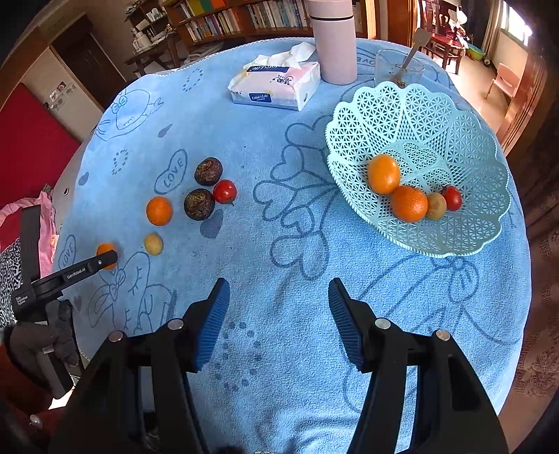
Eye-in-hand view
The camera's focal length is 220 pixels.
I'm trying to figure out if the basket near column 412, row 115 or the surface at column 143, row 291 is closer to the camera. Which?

That's the basket near column 412, row 115.

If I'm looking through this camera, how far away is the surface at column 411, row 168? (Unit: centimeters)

About 20.8cm.

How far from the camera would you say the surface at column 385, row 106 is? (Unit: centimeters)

21.0cm.

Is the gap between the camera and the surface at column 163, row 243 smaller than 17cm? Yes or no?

No.

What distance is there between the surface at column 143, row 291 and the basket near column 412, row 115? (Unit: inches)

16.6in or so.

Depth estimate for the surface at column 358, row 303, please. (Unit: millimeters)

The depth is 90mm.

